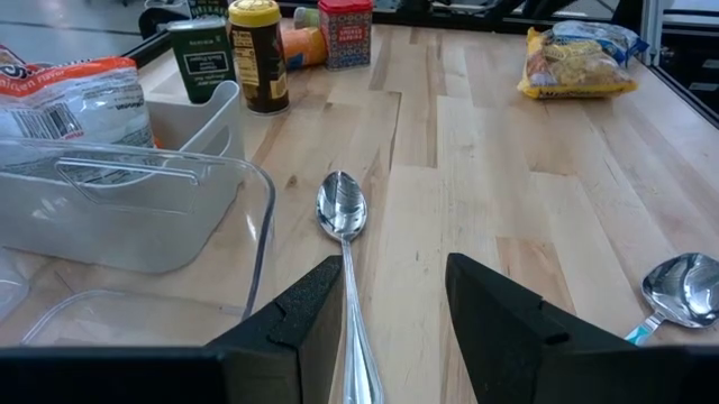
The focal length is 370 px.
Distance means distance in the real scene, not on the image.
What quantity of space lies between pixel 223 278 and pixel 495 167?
0.256m

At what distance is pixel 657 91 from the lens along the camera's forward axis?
18.83 inches

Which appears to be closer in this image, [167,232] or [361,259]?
[167,232]

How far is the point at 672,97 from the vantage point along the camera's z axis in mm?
468

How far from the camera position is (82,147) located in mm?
200

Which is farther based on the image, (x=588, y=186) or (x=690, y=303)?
(x=588, y=186)

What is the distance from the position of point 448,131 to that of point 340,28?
0.208 metres

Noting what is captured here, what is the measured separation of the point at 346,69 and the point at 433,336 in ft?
1.307

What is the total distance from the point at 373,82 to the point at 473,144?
17.3 cm

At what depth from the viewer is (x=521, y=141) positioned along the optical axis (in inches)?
14.84

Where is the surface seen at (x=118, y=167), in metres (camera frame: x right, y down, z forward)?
(-0.136, -0.021, 0.200)

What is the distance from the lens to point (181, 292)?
0.769 feet

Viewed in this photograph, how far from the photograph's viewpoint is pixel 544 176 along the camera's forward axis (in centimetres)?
33.5

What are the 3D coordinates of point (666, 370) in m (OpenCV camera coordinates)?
(0.031, 0.017, 0.037)

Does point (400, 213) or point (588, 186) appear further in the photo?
point (588, 186)

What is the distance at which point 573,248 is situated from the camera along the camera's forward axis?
0.270 metres

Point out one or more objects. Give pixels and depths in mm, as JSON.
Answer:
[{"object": "steel spoon", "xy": [342, 208], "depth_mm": 273}]

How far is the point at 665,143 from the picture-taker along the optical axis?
384mm
